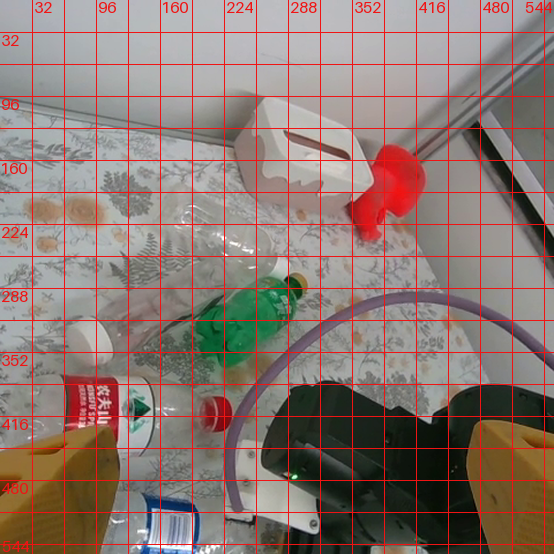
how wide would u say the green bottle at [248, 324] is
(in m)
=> Probably around 0.057 metres.
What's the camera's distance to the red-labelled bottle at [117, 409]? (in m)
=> 0.325 metres.
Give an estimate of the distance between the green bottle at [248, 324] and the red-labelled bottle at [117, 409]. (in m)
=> 0.161 metres or so.
